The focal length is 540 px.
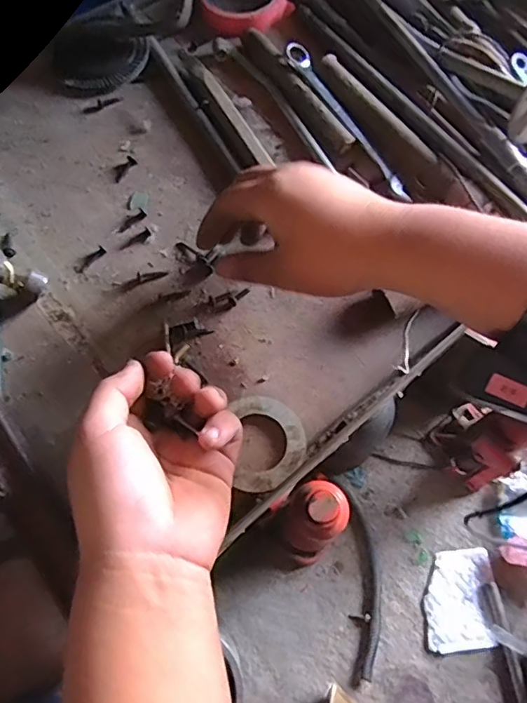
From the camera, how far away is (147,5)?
601mm

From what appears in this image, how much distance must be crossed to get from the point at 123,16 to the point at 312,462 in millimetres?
513

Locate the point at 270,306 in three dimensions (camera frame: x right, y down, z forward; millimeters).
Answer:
(6, -37, 443)

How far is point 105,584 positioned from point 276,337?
23.2cm

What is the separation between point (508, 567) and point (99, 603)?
602 millimetres

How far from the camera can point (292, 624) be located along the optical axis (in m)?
0.65

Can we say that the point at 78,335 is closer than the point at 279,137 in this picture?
Yes

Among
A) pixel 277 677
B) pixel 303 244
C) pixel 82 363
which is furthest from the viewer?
pixel 277 677

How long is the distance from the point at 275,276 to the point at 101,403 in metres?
0.14

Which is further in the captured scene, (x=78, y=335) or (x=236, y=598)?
(x=236, y=598)

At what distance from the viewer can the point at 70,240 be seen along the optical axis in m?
0.47

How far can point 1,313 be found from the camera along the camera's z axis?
1.439 ft

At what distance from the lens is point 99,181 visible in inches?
19.52

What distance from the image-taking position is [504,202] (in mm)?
452

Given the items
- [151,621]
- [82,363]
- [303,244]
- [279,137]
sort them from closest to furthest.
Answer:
[151,621] < [303,244] < [82,363] < [279,137]

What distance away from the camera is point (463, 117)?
0.50m

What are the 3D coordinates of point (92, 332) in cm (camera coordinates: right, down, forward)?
(-13.7, -1.5, 42.9)

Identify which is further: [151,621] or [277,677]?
[277,677]

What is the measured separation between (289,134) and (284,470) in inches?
12.91

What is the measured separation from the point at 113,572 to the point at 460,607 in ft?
1.83

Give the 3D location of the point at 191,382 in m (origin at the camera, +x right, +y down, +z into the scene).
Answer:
(-0.043, 0.019, 0.323)

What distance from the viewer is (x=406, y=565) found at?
26.80 inches

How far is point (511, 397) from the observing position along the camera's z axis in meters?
0.32
